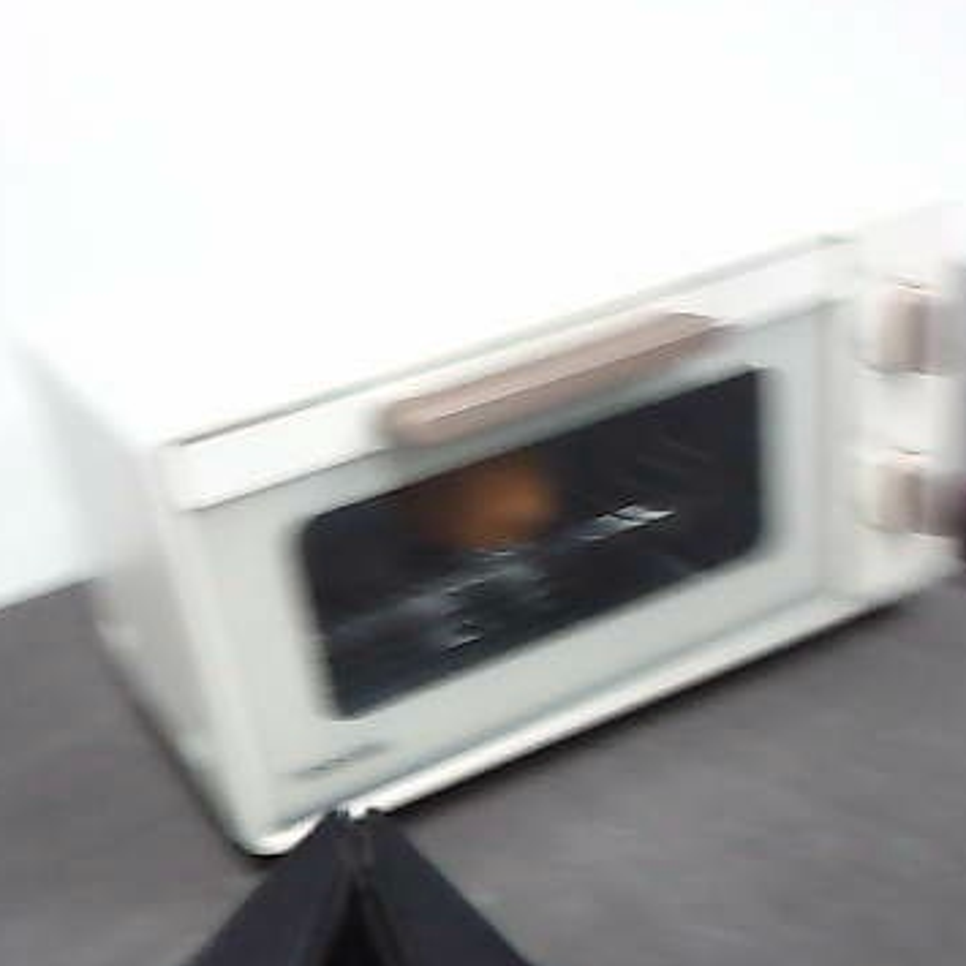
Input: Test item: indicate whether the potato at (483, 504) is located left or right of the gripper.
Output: Compared with the jaws, the potato at (483, 504) is off to the right.
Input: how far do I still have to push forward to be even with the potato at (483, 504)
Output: The fingertips would draw level with the potato at (483, 504) after a forward move of 339 mm.
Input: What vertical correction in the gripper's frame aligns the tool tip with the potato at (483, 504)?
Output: The gripper's vertical error to the potato at (483, 504), expressed in its own frame, is 57 mm down.
